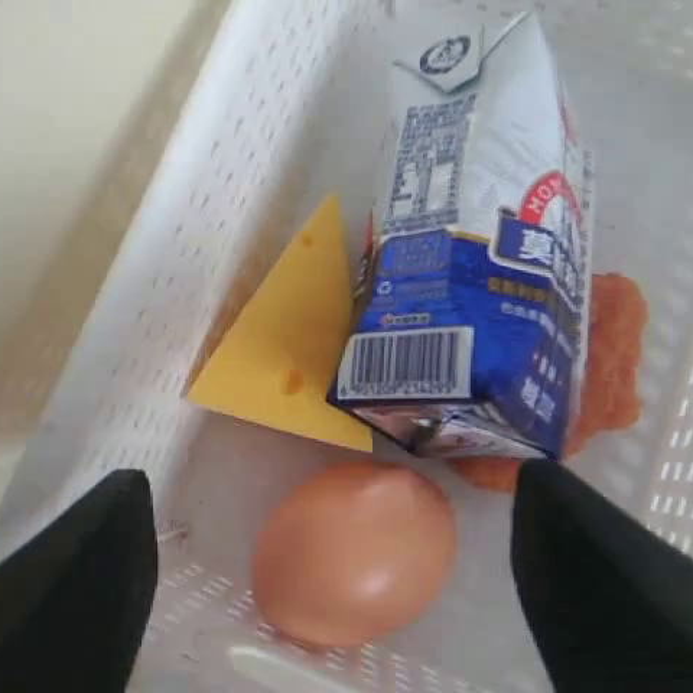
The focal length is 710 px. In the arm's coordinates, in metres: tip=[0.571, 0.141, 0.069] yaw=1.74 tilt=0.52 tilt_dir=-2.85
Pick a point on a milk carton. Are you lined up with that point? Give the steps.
Milk carton: at (477, 246)
Spot straight below the gripper: (341, 492)
Gap right in the picture ≈ 0.030 m
Gap up in the picture ≈ 0.056 m
Picture right, in the arm's axes = (cos(yaw), sin(yaw)) = (cos(1.74), sin(1.74)) = (-0.168, 0.986)
Picture up, in the arm's axes = (-sin(yaw), cos(yaw)) = (-0.986, -0.168)
Move = gap right × picture right + gap up × picture up = 0.030 × (-0.168, 0.986) + 0.056 × (-0.986, -0.168) = (-0.060, 0.020) m
Goal = tip + move = (0.571, 0.141) + (-0.060, 0.020) = (0.511, 0.161) m
Distance to move = √((-0.060)² + 0.020²) = 0.063 m
Lined up (within 0.02 m)? 0.063 ≥ 0.02, so no
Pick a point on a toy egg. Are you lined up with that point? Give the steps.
Toy egg: at (355, 558)
Spot straight below the gripper: (341, 492)
Gap right in the picture ≈ 0.005 m
Gap up in the picture ≈ -0.015 m
Picture right, in the arm's axes = (cos(yaw), sin(yaw)) = (cos(1.74), sin(1.74)) = (-0.168, 0.986)
Picture up, in the arm's axes = (-sin(yaw), cos(yaw)) = (-0.986, -0.168)
Move = gap right × picture right + gap up × picture up = 0.005 × (-0.168, 0.986) + (-0.015) × (-0.986, -0.168) = (0.014, 0.007) m
Goal = tip + move = (0.571, 0.141) + (0.014, 0.007) = (0.585, 0.148) m
Distance to move = √(0.014² + 0.007²) = 0.016 m
Lined up (within 0.02 m)? 0.016 < 0.02, so yes
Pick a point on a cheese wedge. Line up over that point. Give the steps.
Cheese wedge: at (290, 338)
Spot straight below the gripper: (341, 492)
Gap right in the picture ≈ -0.014 m
Gap up in the picture ≈ 0.039 m
Picture right, in the arm's axes = (cos(yaw), sin(yaw)) = (cos(1.74), sin(1.74)) = (-0.168, 0.986)
Picture up, in the arm's axes = (-sin(yaw), cos(yaw)) = (-0.986, -0.168)
Move = gap right × picture right + gap up × picture up = -0.014 × (-0.168, 0.986) + 0.039 × (-0.986, -0.168) = (-0.036, -0.020) m
Goal = tip + move = (0.571, 0.141) + (-0.036, -0.020) = (0.535, 0.121) m
Distance to move = √((-0.036)² + (-0.020)²) = 0.041 m
Already lined up (within 0.02 m)? 0.041 ≥ 0.02, so no
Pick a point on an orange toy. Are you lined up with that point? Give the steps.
Orange toy: at (608, 363)
Spot straight below the gripper: (341, 492)
Gap right in the picture ≈ 0.071 m
Gap up in the picture ≈ 0.035 m
Picture right, in the arm's axes = (cos(yaw), sin(yaw)) = (cos(1.74), sin(1.74)) = (-0.168, 0.986)
Picture up, in the arm's axes = (-sin(yaw), cos(yaw)) = (-0.986, -0.168)
Move = gap right × picture right + gap up × picture up = 0.071 × (-0.168, 0.986) + 0.035 × (-0.986, -0.168) = (-0.046, 0.064) m
Goal = tip + move = (0.571, 0.141) + (-0.046, 0.064) = (0.525, 0.205) m
Distance to move = √((-0.046)² + 0.064²) = 0.079 m
Lined up (within 0.02 m)? 0.079 ≥ 0.02, so no
